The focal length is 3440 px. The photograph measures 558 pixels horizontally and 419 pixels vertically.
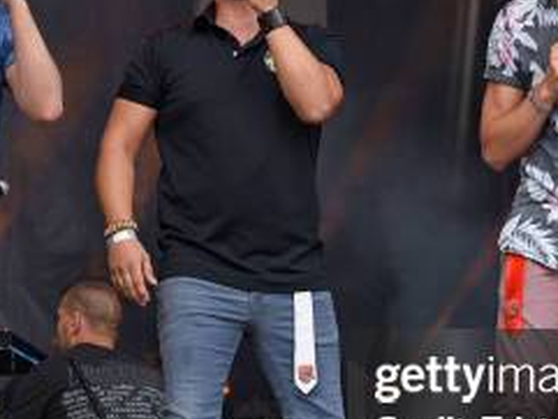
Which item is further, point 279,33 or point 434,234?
point 434,234

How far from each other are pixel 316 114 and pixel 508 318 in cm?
59

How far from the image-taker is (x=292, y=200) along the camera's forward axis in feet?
23.7

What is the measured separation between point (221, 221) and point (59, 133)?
23.1ft

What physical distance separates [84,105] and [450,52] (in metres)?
1.53

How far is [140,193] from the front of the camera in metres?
14.1

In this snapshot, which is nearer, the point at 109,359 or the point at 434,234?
the point at 109,359

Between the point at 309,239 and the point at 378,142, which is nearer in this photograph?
the point at 309,239

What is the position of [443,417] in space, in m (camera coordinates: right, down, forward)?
(0.37, 0.47, 7.77)

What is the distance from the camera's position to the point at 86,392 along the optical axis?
9.12 metres

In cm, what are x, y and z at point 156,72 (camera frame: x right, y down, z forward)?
(-26, -29, 738)

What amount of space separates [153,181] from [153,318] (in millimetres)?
590

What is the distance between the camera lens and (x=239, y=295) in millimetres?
7030

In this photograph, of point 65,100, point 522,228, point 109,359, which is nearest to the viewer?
point 522,228

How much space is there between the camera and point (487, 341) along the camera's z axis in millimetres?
7797

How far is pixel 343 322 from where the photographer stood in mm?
14106

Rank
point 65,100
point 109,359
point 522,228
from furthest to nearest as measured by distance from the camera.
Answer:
point 65,100, point 109,359, point 522,228

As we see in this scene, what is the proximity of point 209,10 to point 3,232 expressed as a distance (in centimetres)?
651

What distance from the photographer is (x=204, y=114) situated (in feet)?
23.8

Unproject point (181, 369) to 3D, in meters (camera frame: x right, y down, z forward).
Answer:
(-0.20, 0.32, 6.96)

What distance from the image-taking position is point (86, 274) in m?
13.9

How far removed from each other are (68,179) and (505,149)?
7.05 meters

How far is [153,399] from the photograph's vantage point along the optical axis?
9258 millimetres
